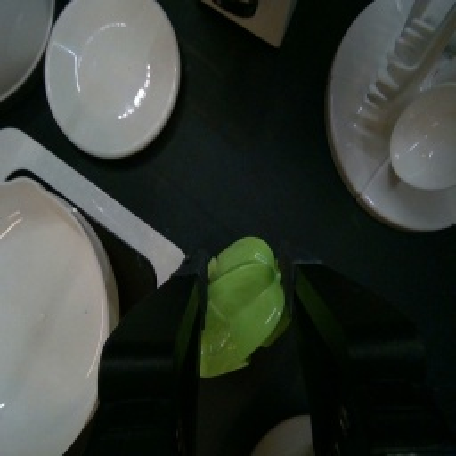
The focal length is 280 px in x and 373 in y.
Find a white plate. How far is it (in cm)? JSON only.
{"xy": [111, 72], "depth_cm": 21.1}
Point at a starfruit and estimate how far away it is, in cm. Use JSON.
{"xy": [237, 307], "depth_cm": 13.8}
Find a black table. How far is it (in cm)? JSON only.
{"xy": [248, 170], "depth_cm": 20.8}
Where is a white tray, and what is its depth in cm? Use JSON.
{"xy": [54, 268], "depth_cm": 18.8}
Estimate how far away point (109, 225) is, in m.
0.193
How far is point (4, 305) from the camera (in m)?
0.186
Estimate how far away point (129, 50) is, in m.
0.211
